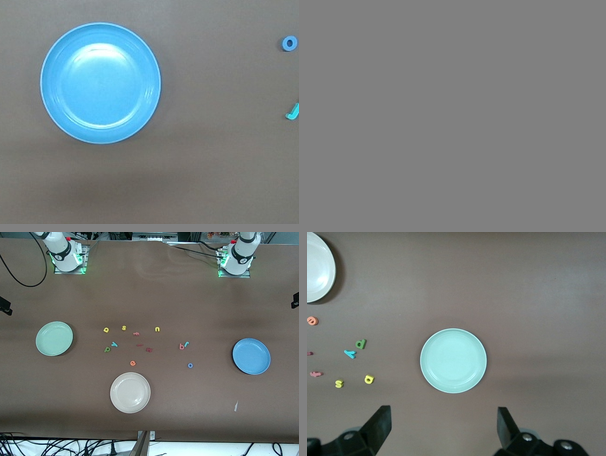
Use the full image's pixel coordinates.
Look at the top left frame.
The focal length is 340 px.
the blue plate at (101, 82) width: 8 inches
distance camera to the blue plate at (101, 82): 22 inches
